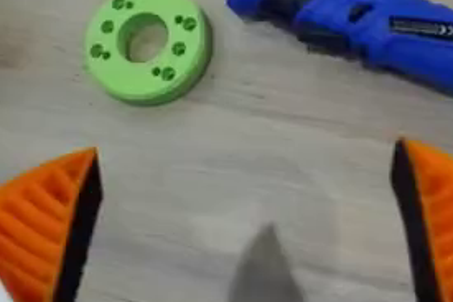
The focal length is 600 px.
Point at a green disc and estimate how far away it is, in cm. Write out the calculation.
Pixel: (142, 83)
Edge pixels: (104, 88), (191, 0)
Size in pixels = sqrt((191 - 104)**2 + (88 - 0)**2) = 124 px
Physical size ~ 8.5 cm
Depth = focal length * physical size / size in pixels = 600 * 8.5 / 124 = 41.1 cm
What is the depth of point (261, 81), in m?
0.41
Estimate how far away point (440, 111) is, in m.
0.38
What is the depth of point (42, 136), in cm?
43.7
